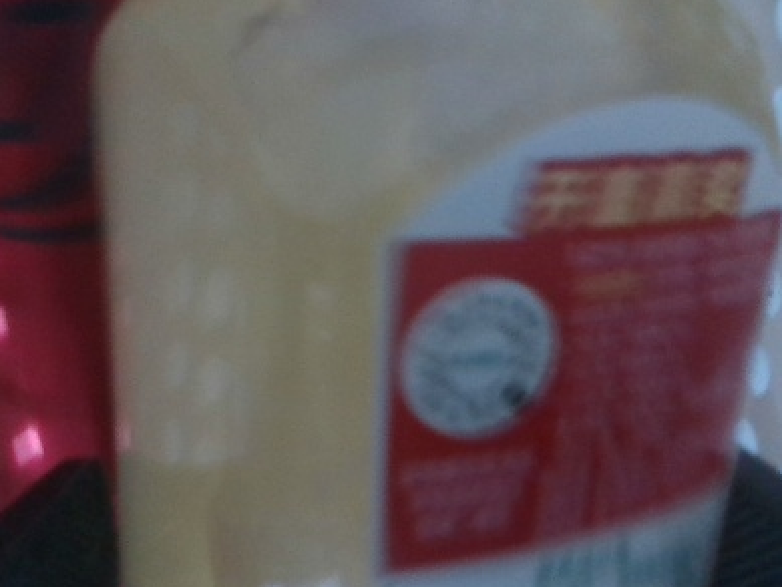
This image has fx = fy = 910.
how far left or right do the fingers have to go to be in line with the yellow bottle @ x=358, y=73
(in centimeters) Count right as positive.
-0.6

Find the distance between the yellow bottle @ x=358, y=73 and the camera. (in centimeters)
14.3

